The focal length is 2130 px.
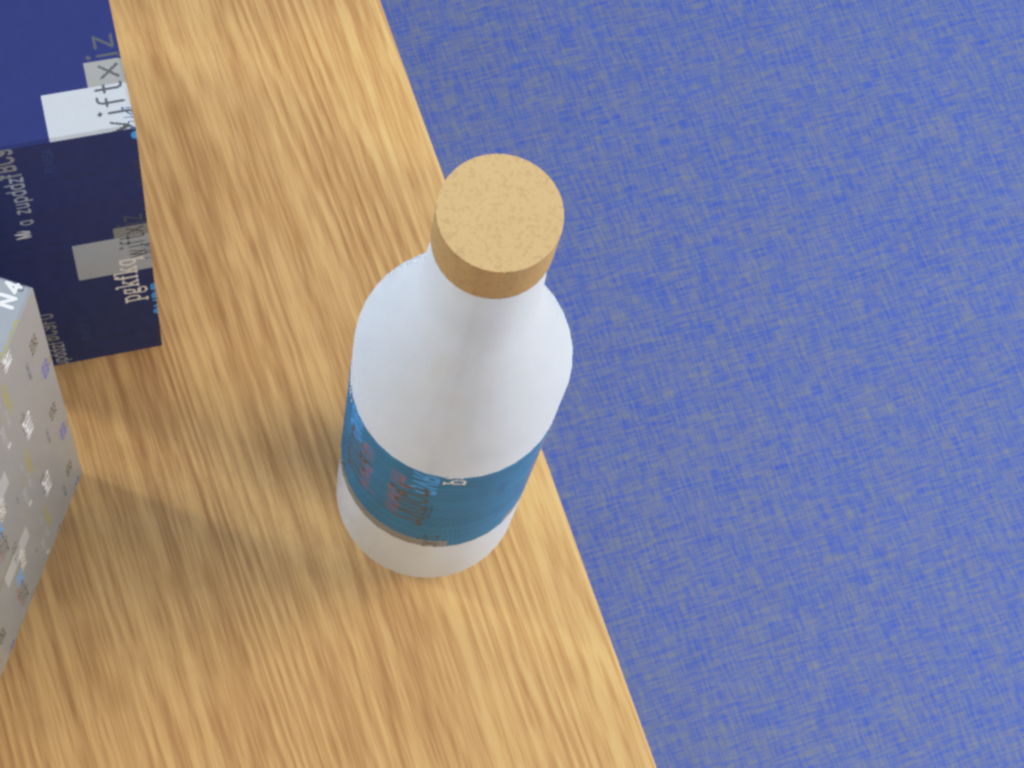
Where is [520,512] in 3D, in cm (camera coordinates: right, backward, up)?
(0.3, -71.3, -4.3)

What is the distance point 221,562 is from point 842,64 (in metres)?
1.026

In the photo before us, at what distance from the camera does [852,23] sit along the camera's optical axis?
1.627 m

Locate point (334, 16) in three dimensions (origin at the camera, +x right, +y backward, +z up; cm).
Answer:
(-6.4, -76.6, 13.2)

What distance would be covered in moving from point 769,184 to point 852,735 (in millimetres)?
409

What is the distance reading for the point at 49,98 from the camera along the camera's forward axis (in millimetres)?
560

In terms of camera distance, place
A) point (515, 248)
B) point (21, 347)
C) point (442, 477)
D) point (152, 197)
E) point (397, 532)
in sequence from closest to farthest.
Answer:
point (515, 248)
point (21, 347)
point (442, 477)
point (397, 532)
point (152, 197)

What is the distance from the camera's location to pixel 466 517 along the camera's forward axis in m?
0.635

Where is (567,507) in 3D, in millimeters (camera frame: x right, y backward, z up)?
(38, -1475, -85)

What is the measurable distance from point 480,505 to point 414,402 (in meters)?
0.074

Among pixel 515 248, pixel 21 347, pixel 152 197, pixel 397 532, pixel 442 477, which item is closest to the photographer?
pixel 515 248

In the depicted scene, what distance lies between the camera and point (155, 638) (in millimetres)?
685

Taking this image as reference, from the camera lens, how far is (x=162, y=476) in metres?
0.703

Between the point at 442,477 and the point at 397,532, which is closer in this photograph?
the point at 442,477

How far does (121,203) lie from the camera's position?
60.3 centimetres

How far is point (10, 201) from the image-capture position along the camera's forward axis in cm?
58.4

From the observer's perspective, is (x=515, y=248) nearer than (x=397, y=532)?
Yes

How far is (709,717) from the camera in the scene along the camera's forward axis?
4.717ft

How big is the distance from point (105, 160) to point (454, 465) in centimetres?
12.5

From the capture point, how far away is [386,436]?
584mm

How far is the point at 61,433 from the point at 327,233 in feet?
0.446

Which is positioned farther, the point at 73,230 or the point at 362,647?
the point at 362,647

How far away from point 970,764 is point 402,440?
0.966m
